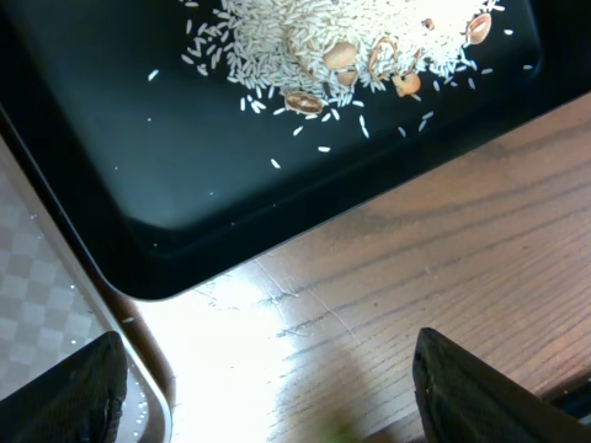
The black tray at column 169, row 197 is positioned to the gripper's left.
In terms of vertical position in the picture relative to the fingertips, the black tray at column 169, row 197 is further up.
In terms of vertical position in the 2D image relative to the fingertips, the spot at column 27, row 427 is further down.
